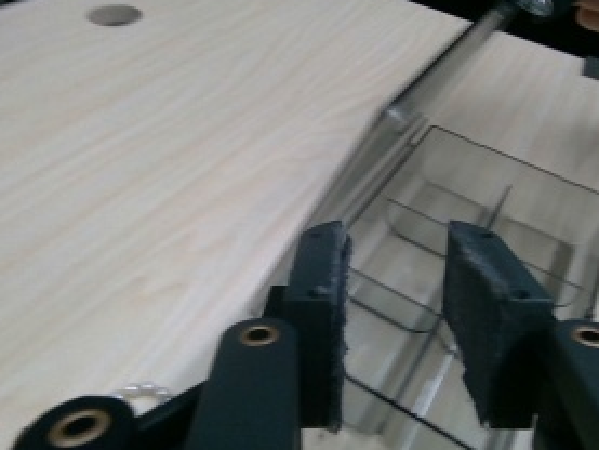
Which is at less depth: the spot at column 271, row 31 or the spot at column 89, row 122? the spot at column 89, row 122
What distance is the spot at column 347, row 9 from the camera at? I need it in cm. 52.6 centimetres
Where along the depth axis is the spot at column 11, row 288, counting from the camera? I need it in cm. 26.3 centimetres
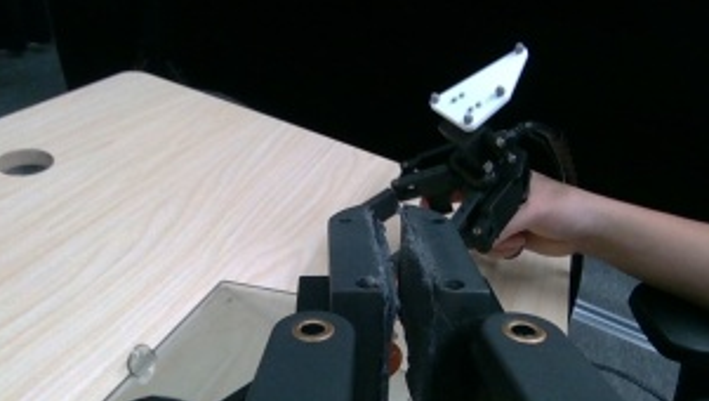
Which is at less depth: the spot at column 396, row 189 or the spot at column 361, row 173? the spot at column 396, row 189
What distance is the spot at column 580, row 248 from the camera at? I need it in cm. 44.2 centimetres
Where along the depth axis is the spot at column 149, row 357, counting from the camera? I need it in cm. 33.0 centimetres
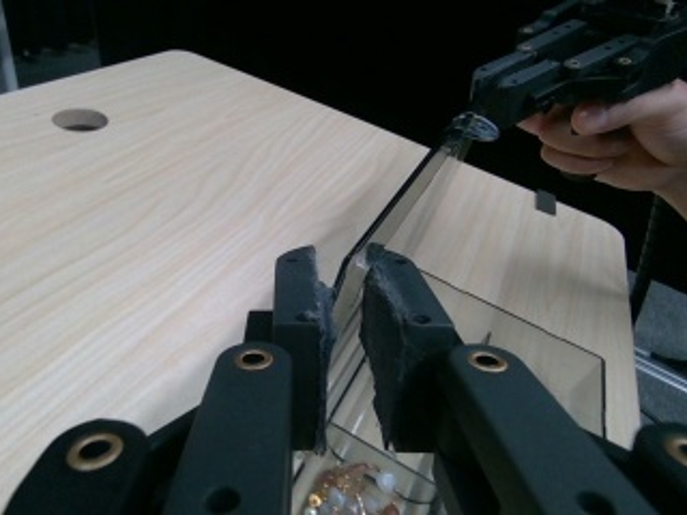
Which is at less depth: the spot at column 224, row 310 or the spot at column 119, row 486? the spot at column 119, row 486
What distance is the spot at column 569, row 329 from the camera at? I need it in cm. 37.7 centimetres
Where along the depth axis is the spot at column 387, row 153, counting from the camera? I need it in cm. 53.3 centimetres
